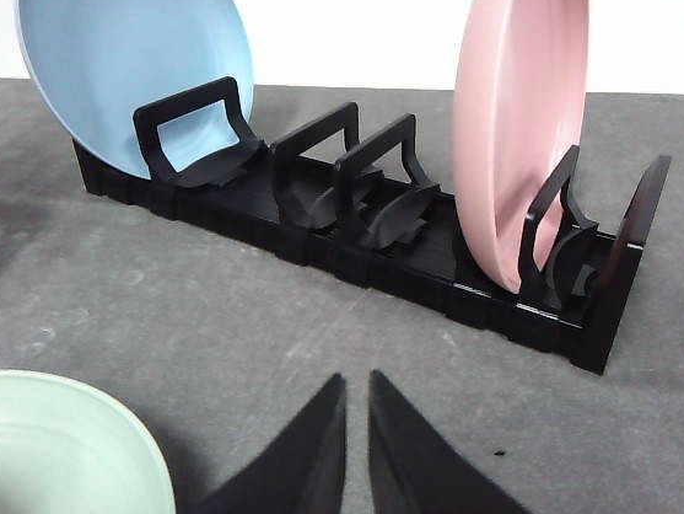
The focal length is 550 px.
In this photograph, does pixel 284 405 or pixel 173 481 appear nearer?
pixel 173 481

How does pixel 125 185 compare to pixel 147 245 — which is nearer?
pixel 147 245

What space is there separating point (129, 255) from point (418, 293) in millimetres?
196

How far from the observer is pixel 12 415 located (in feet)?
0.82

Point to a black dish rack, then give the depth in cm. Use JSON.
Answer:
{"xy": [381, 230], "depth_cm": 36.1}

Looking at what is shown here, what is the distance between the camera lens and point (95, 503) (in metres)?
0.22

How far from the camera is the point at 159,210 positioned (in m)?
0.42

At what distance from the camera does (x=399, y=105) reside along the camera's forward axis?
2.110 feet

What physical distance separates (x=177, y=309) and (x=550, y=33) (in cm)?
28.8

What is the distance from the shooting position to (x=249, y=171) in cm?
47.4

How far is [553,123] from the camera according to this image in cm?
38.7

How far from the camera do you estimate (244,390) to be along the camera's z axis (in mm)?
279

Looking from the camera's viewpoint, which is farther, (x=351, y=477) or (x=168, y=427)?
(x=168, y=427)

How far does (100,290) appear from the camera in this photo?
0.35m

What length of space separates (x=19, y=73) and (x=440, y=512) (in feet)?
2.71

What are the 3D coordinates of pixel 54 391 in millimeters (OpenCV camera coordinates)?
(-126, 59, 248)

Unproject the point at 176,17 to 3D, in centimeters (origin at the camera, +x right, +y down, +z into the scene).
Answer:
(-13.7, -19.8, 46.6)

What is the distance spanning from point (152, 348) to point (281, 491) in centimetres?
25.7
